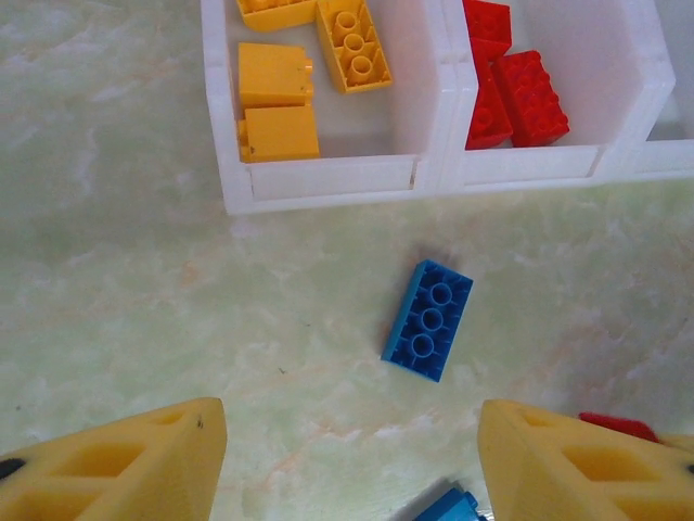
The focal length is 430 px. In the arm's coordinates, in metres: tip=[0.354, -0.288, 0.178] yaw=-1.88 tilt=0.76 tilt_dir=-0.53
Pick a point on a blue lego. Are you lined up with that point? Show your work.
Blue lego: pixel (420, 341)
Going straight down, the gripper lands at: (297, 372)
Error right in the image ≈ 0.069 m
Error up in the image ≈ 0.019 m
Image right, in the arm's axes = (cos(yaw), sin(yaw)) = (cos(-1.88), sin(-1.88)) = (-0.304, -0.953)
Image up, in the arm's axes = (-sin(yaw), cos(yaw)) = (0.953, -0.304)
Move = error right × image right + error up × image up = 0.069 × (-0.304, -0.953) + 0.019 × (0.953, -0.304) = (-0.003, -0.072) m
New position = tip + move = (0.354, -0.288) + (-0.003, -0.072) = (0.351, -0.360) m
Length of the move = √((-0.003)² + (-0.072)²) = 0.072 m
Lined up (within 0.02 m)? 0.072 ≥ 0.02, so no
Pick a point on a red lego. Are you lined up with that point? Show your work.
Red lego: pixel (538, 119)
Going straight down, the gripper lands at: (297, 372)
Error right in the image ≈ 0.152 m
Error up in the image ≈ 0.165 m
Image right, in the arm's axes = (cos(yaw), sin(yaw)) = (cos(-1.88), sin(-1.88)) = (-0.304, -0.953)
Image up, in the arm's axes = (-sin(yaw), cos(yaw)) = (0.953, -0.304)
Move = error right × image right + error up × image up = 0.152 × (-0.304, -0.953) + 0.165 × (0.953, -0.304) = (0.111, -0.195) m
New position = tip + move = (0.354, -0.288) + (0.111, -0.195) = (0.465, -0.483) m
Length of the move = √(0.111² + (-0.195)²) = 0.224 m
Lined up (within 0.02 m)? 0.224 ≥ 0.02, so no
